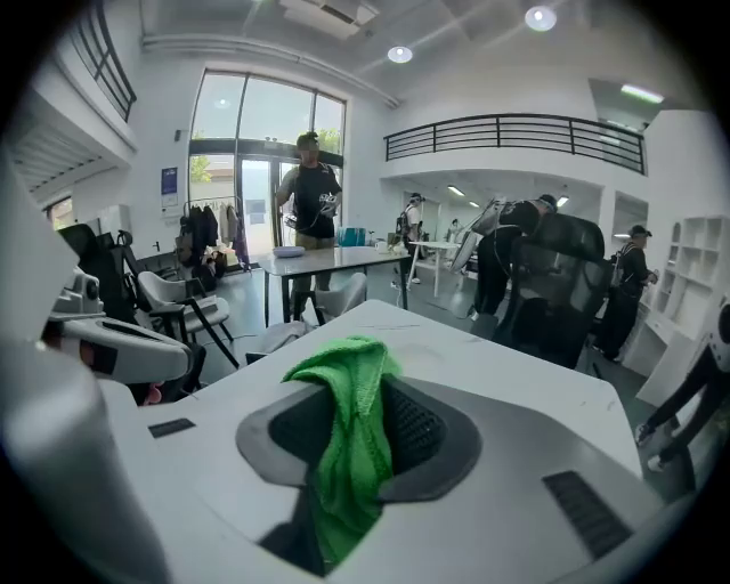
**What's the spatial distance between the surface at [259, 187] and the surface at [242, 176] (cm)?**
42.8 cm

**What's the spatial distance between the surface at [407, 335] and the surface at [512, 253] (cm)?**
74.9 cm

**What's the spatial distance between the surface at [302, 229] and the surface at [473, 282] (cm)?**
336.9 cm

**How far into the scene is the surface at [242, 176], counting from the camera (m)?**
2.662 m

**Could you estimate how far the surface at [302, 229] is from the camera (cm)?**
146.8 cm

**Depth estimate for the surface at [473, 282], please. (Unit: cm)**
323.1 cm

